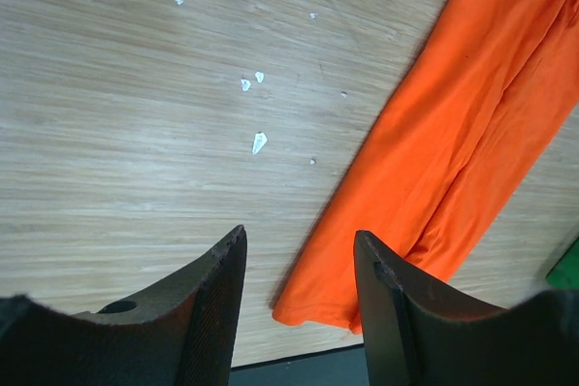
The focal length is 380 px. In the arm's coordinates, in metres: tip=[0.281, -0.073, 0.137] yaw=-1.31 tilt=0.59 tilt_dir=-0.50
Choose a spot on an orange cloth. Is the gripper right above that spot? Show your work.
Orange cloth: at (527, 30)
Spot straight below the gripper: (223, 137)
Error right in the image: about 0.255 m
Error up in the image: about 0.061 m
Image right, in the arm's axes = (cos(yaw), sin(yaw)) = (cos(-1.31), sin(-1.31)) = (0.258, -0.966)
Image up, in the arm's axes = (-sin(yaw), cos(yaw)) = (0.966, 0.258)
Move = error right * image right + error up * image up = 0.255 * (0.258, -0.966) + 0.061 * (0.966, 0.258) = (0.125, -0.231) m
New position = tip + move = (0.281, -0.073) + (0.125, -0.231) = (0.406, -0.304) m
Distance to move = sqrt(0.125^2 + (-0.231)^2) = 0.263 m
Lined up (within 0.02 m)? 0.263 >= 0.02, so no
